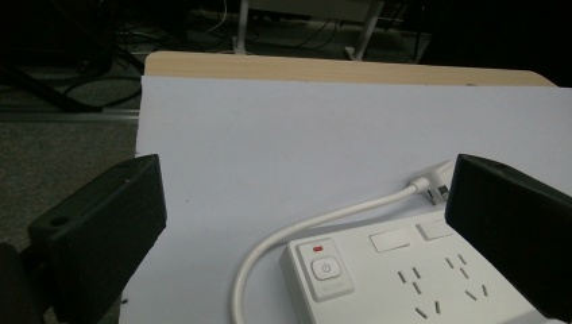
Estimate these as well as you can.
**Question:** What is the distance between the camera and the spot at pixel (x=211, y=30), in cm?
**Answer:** 163.3 cm

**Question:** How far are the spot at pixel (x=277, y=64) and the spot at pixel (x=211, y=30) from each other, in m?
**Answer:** 1.412 m

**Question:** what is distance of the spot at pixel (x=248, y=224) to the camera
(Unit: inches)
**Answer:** 9.1 in

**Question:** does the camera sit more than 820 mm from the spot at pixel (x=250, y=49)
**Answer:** yep

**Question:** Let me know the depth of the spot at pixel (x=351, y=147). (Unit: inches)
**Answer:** 12.5 in

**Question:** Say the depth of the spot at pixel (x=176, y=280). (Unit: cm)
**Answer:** 19.2 cm

